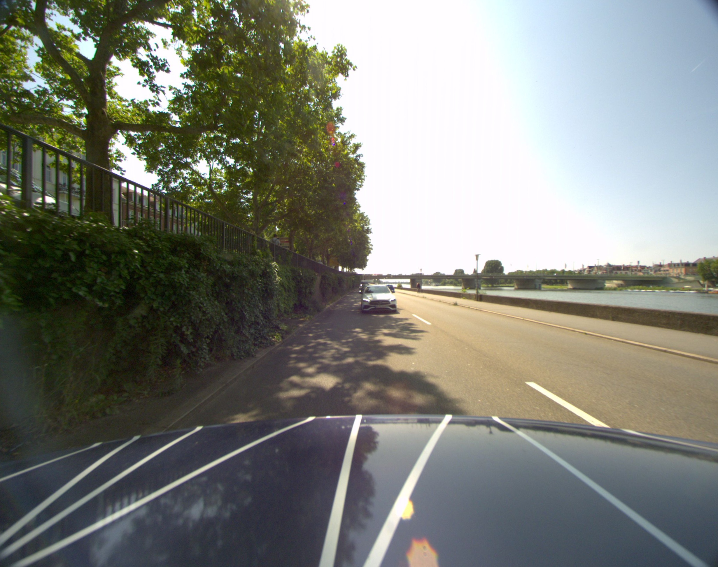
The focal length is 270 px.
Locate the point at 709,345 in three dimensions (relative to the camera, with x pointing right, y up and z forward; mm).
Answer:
(9182, -1619, 6923)

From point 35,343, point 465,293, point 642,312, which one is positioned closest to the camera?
point 35,343

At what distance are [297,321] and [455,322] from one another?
21.7ft

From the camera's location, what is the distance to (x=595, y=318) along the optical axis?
11.2 metres

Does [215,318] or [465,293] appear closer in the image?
[215,318]

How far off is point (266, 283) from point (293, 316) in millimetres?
4926

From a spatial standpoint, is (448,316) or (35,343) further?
(448,316)

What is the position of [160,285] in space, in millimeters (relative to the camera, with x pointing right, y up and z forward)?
(-2818, -36, 3788)

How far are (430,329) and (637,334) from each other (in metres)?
6.47

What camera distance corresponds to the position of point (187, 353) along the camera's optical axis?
3990 mm

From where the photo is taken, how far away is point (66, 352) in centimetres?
287

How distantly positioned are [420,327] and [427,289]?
1250 inches

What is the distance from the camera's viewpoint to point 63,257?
260 centimetres

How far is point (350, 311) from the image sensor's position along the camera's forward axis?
1587 centimetres

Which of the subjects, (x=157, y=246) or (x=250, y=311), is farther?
(x=250, y=311)

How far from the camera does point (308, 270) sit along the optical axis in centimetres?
1627

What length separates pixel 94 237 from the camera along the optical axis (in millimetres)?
2905

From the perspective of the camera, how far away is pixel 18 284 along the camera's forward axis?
7.64 ft

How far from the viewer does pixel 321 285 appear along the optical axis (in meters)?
22.1

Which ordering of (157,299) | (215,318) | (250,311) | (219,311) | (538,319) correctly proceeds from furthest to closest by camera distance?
(538,319) > (250,311) > (219,311) > (215,318) > (157,299)

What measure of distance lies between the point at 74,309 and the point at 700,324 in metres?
13.7

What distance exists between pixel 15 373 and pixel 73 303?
83 centimetres

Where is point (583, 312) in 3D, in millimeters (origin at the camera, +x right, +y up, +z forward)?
(9994, -1285, 11774)
